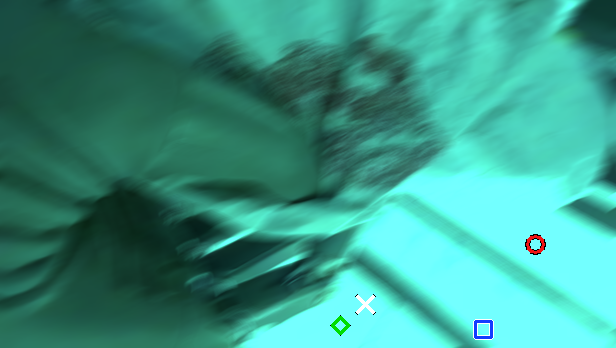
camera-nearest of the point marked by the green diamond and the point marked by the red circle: point marked by the red circle
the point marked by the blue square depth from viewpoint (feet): 7.6
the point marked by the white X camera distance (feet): 8.7
